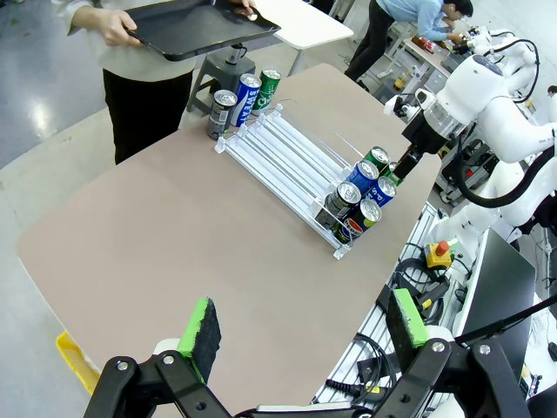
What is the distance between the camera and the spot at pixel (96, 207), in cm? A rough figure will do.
The depth is 54 centimetres.

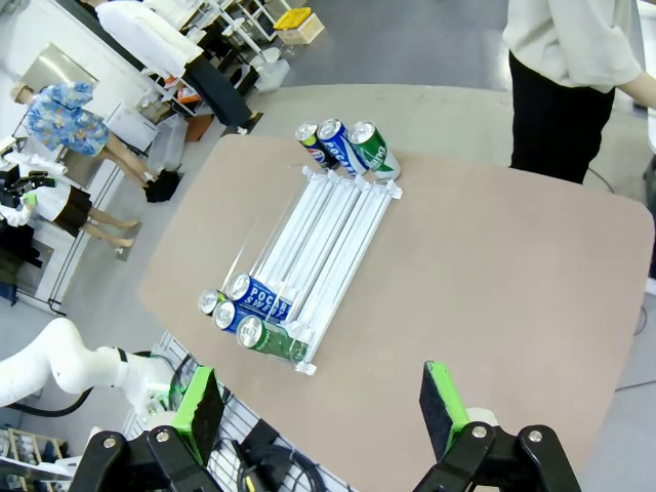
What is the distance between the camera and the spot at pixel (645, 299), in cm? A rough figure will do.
The depth is 102 centimetres.

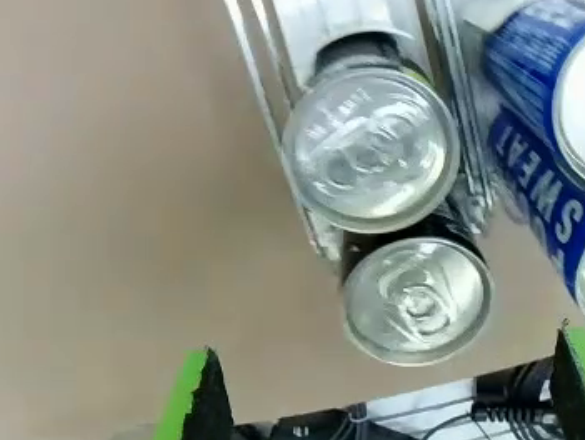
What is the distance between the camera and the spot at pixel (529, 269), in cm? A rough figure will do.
The depth is 33 centimetres.

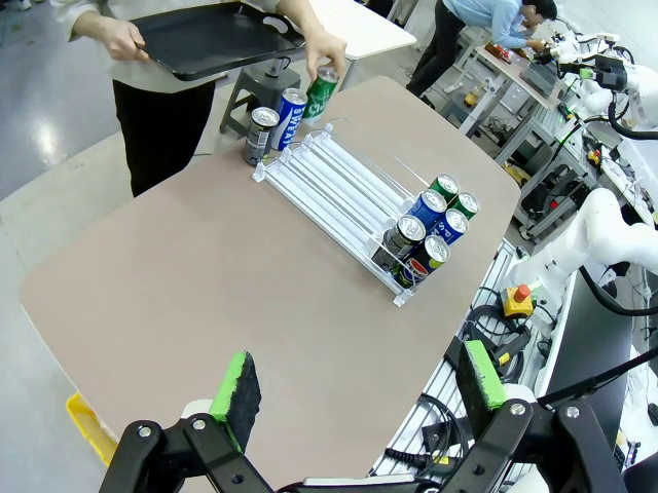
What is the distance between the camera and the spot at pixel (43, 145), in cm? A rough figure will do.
The depth is 150 centimetres.

